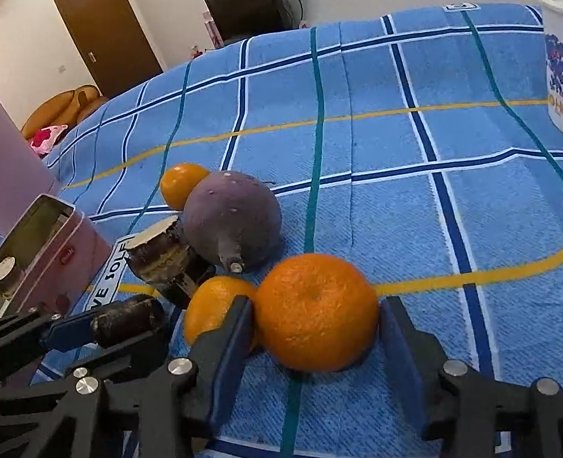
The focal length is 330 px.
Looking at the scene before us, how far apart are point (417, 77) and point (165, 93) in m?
0.28

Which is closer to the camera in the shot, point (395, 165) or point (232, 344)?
point (232, 344)

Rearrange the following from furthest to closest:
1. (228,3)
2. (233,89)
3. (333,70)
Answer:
(228,3)
(233,89)
(333,70)

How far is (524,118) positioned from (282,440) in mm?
253

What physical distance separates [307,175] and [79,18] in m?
4.55

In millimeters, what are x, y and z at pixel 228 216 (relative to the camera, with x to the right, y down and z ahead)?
(-25, -6, 152)

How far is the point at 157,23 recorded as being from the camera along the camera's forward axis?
3.08 meters

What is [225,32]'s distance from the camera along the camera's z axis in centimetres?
191.9

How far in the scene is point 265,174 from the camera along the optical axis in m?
0.23

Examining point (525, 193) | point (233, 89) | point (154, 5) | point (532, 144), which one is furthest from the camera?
point (154, 5)

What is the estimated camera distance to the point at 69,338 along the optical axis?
0.499ft

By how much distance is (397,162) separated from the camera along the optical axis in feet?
0.64

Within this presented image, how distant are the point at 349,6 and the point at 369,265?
154.6cm

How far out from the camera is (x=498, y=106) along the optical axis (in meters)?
0.20

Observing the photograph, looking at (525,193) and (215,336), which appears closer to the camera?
(215,336)

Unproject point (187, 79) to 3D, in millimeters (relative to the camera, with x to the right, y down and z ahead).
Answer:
(-112, -171, 341)

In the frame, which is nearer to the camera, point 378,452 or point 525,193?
point 378,452

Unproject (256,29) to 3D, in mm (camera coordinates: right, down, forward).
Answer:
(-174, -1182, 1680)

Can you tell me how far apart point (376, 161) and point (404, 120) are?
5.5 centimetres

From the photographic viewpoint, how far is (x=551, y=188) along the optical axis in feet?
0.42

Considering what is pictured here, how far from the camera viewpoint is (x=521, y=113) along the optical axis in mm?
184

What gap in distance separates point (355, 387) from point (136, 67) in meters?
4.63

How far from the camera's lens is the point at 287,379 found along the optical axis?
129mm
